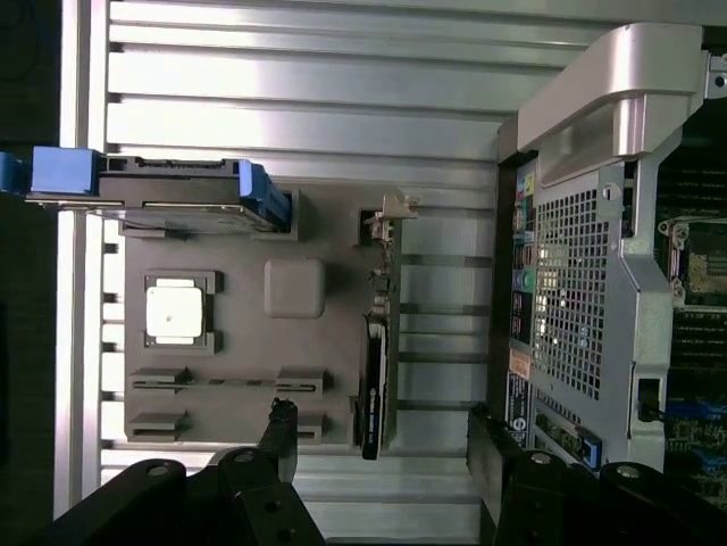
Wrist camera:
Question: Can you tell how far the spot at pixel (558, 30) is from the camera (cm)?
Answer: 36 centimeters

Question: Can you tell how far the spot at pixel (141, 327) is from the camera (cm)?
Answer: 35 centimeters

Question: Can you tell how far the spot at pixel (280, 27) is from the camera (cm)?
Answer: 36 centimeters

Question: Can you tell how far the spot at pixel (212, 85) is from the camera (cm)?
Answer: 36 centimeters

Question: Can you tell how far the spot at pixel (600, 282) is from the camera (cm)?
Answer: 23 centimeters

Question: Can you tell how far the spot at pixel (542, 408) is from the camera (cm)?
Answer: 33 centimeters

